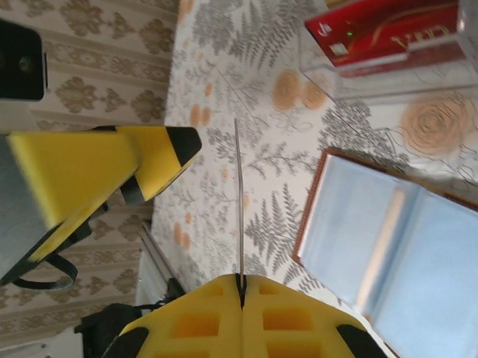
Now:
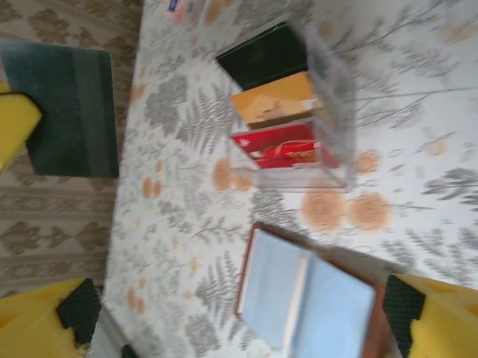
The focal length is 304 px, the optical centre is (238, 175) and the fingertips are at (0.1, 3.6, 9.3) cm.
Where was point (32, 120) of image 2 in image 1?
out of view
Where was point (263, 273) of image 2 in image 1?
[335, 210]
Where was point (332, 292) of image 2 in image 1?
[449, 238]
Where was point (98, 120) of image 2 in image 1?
out of view
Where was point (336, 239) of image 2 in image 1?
[454, 167]
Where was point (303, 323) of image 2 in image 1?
[391, 276]
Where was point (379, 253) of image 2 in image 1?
out of view
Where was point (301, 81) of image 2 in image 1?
out of view
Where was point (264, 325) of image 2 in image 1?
[332, 274]
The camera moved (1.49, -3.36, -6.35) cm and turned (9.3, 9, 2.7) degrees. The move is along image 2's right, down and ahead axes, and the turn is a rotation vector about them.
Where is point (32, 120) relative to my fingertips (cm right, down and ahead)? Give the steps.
Same point in image 1: out of view, so can't triangulate
Estimated depth ≈ 16.7 cm
Right of the camera = (x − centre x) × depth ÷ focal length = (32 − 238) × 16.7 ÷ 304 = -11.3 cm
Down from the camera = (y − centre y) × depth ÷ focal length = (120 − 175) × 16.7 ÷ 304 = -3.0 cm
Offset = (right, down, depth) − fingertips = (-11.3, -3.0, 16.7) − (0.1, 3.6, 9.3) = (-11.4, -6.6, 7.4) cm
Would closing now pinch that exact spot? no
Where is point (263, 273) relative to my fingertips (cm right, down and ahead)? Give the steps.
Same point in image 1: (335, 210)
Lens distortion: small
With the camera's turn undone = (335, 210) rotated by (-9.3, -9, -2.7) degrees = (289, 256)
Parallax in x = 289 − 263 = 26 px
Pixels from centre = 289 − 238 = 51 px
Depth = (focal length × move right − pixels from centre × move ahead) ÷ parallax = (304 × 1.49 − 51 × (-6.35)) ÷ 26 = (452.96 − (-323.85)) ÷ 26 = 776.81 ÷ 26 = 29.9 cm
Right of the camera = (x − centre x) × depth ÷ focal length = (263 − 238) × 29.9 ÷ 304 = 2.5 cm
Down from the camera = (y − centre y) × depth ÷ focal length = (273 − 175) × 29.9 ÷ 304 = 9.6 cm
Offset = (right, down, depth) − fingertips = (2.5, 9.6, 29.9) − (0.1, 3.6, 9.3) = (2.4, 6.0, 20.6) cm
Would closing now pinch that exact spot? no
